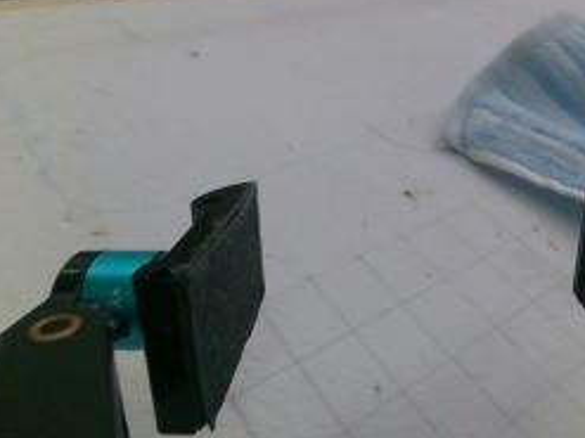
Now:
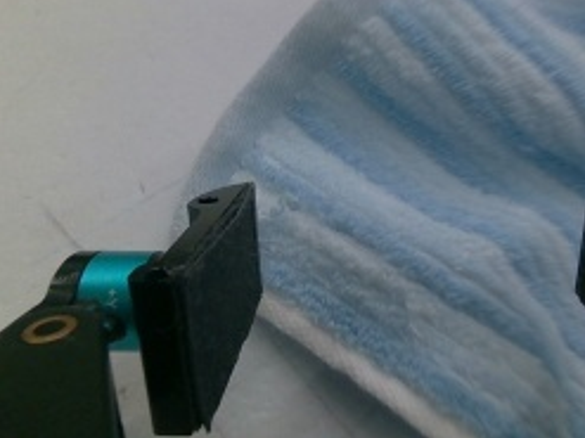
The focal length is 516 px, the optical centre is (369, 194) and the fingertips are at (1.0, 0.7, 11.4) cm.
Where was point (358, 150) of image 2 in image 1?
[535, 108]
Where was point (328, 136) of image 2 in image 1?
[519, 101]
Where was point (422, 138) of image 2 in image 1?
[569, 106]
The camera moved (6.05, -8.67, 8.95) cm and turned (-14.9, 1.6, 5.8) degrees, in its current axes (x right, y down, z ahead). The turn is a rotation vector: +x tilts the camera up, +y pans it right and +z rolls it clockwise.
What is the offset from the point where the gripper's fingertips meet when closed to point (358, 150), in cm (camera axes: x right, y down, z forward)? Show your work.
Same point in image 1: (535, 108)
Lens distortion: small
With the camera's turn undone = (535, 108) rotated by (14.9, -1.6, -5.8) degrees = (515, -56)
Parallax in y = -56 - 150 = -206 px
Pixels from centre = -56 - 194 = -250 px
Depth = (focal length * move down - pixels from centre * move ahead) / parallax = (516 * (-8.67) - (-250) * 8.95) / (-206) = (-4473.72 - (-2237.5)) / (-206) = -2236.22 / (-206) = 10.9 cm
Right of the camera = (x - centre x) * depth / focal length = (358 - 369) * 10.9 / 516 = -0.2 cm
Down from the camera = (y - centre y) * depth / focal length = (150 - 194) * 10.9 / 516 = -0.9 cm
From the fingertips = (right, down, depth) - fingertips = (-0.2, -0.9, 10.9) - (1.0, 0.7, 11.4) = (-1.2, -1.6, -0.5) cm
Between the fingers? maybe
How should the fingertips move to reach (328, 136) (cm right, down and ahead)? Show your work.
Same point in image 1: (519, 101)
Lens distortion: small
With the camera's turn undone = (519, 101) rotated by (14.9, -1.6, -5.8) degrees = (498, -62)
Parallax in y = -62 - 136 = -198 px
Pixels from centre = -62 - 194 = -256 px
Depth = (focal length * move down - pixels from centre * move ahead) / parallax = (516 * (-8.67) - (-256) * 8.95) / (-198) = (-4473.72 - (-2291.2)) / (-198) = -2182.52 / (-198) = 11.0 cm
Right of the camera = (x - centre x) * depth / focal length = (328 - 369) * 11.0 / 516 = -0.9 cm
Down from the camera = (y - centre y) * depth / focal length = (136 - 194) * 11.0 / 516 = -1.2 cm
From the fingertips = (right, down, depth) - fingertips = (-0.9, -1.2, 11.0) - (1.0, 0.7, 11.4) = (-1.9, -1.9, -0.4) cm
Between the fingers? no
